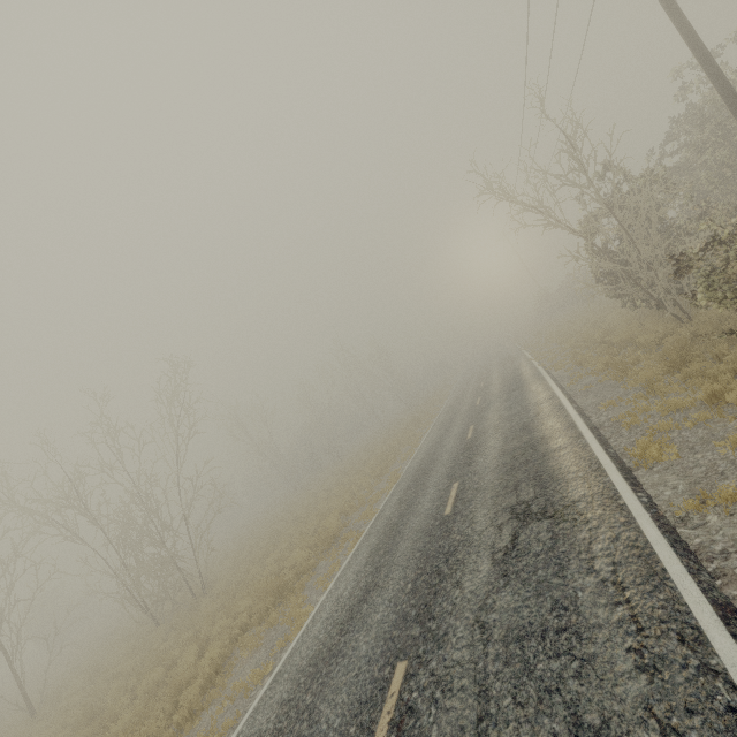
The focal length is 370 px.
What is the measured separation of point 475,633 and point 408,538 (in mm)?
4303

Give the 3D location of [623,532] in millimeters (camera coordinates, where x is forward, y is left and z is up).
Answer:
(5039, -3488, -2244)

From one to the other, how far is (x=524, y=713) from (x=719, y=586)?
7.70 feet

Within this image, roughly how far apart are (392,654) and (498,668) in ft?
6.24

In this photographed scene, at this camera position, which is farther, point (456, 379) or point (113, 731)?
point (456, 379)

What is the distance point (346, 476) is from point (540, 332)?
2171cm

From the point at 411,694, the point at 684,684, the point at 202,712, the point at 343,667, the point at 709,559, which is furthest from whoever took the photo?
the point at 202,712

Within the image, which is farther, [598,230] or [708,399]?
[598,230]

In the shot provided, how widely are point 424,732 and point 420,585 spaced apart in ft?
9.05

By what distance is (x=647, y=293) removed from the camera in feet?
39.3

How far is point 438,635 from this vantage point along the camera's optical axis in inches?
207

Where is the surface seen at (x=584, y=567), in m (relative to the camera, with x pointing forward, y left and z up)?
(4.84, -2.84, -2.61)

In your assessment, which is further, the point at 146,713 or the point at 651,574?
the point at 146,713

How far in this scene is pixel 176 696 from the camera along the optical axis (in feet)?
29.9

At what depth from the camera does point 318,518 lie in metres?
17.4

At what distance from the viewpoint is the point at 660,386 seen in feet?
28.2

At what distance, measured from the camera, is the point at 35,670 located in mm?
30938

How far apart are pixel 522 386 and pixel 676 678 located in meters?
15.2

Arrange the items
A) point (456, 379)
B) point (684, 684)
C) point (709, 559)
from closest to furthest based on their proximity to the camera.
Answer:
point (684, 684), point (709, 559), point (456, 379)

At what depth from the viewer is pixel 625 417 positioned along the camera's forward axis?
8.56 metres

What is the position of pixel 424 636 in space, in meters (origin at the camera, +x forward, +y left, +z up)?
(5.40, -0.82, -3.92)

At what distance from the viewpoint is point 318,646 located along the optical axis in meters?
7.09

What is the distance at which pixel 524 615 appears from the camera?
4660 mm
